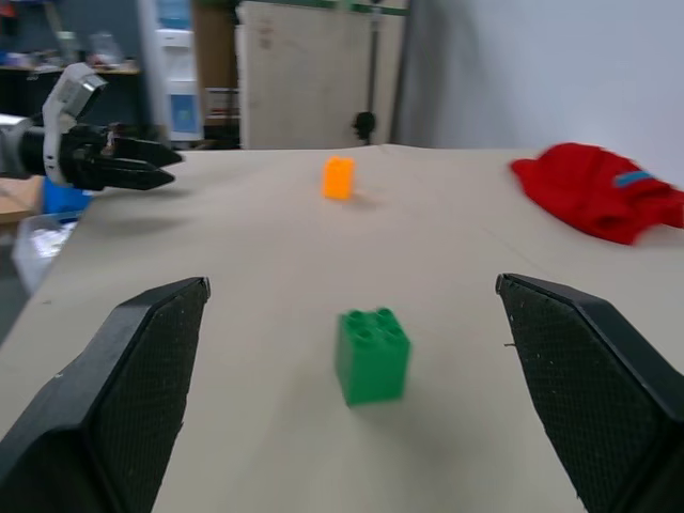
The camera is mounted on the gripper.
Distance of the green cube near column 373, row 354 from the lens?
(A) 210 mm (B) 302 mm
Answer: (A) 210 mm
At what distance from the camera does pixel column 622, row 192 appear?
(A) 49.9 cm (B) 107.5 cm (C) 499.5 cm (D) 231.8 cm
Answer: (A) 49.9 cm
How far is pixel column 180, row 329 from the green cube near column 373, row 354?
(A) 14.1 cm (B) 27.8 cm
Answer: (A) 14.1 cm
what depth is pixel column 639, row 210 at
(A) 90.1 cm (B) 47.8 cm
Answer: (B) 47.8 cm
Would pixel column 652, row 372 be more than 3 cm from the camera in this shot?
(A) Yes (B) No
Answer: (A) Yes
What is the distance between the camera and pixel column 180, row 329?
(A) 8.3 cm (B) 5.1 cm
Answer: (A) 8.3 cm
